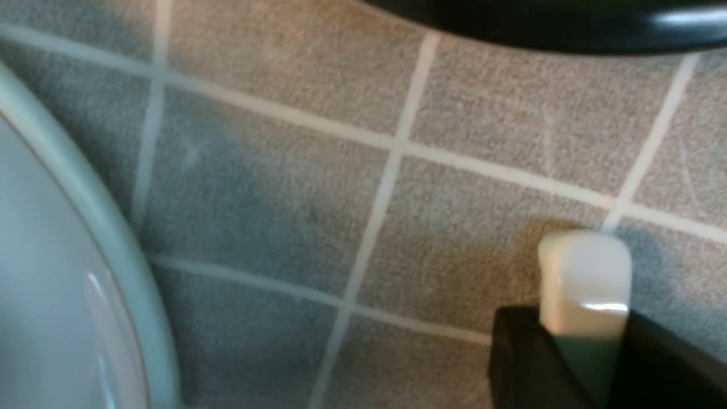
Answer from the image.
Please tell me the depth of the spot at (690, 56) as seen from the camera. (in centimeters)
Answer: around 9.3 cm
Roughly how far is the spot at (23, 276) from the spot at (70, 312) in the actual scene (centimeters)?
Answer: around 1.1 cm
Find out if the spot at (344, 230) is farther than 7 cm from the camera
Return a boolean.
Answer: true
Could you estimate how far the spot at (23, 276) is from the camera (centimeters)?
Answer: around 9.8 cm
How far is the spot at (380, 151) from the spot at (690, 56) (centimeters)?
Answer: around 5.8 cm
